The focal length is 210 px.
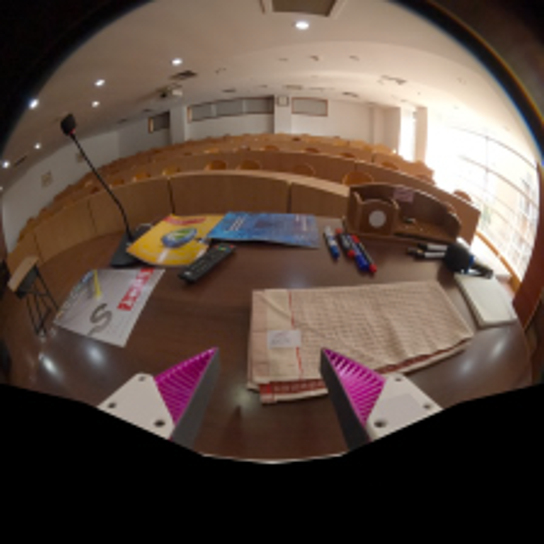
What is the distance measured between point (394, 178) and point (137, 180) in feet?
11.89

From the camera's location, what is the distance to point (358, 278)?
405mm

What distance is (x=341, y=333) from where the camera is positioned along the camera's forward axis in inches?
11.07

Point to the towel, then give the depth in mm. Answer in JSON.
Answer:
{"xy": [355, 329], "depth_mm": 287}

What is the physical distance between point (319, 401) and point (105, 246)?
11.167 feet

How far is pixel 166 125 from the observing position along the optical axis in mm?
5352

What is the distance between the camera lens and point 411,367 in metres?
0.22

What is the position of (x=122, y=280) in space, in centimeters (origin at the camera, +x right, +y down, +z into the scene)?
(-34.1, 2.1, 39.6)

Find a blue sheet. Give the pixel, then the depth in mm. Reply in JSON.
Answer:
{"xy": [273, 229], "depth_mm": 559}

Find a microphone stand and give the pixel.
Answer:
(93,166)

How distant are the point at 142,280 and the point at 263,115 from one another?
7.21 metres

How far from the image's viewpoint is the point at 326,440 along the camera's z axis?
0.562 feet

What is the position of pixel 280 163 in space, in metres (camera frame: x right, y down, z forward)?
(0.128, -1.672, 3.021)

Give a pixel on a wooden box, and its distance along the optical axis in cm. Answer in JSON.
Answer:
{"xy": [404, 214], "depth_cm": 58.4}

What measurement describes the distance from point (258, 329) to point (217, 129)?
744.3 cm

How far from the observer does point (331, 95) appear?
4551mm

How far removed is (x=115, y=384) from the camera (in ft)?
0.67

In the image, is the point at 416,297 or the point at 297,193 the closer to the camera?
the point at 416,297

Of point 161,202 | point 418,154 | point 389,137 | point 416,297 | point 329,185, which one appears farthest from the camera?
point 389,137

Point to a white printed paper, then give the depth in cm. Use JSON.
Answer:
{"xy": [112, 302], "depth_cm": 33.7}

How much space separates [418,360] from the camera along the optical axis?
0.23 m

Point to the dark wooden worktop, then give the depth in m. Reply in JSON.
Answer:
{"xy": [244, 268], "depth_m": 0.438}
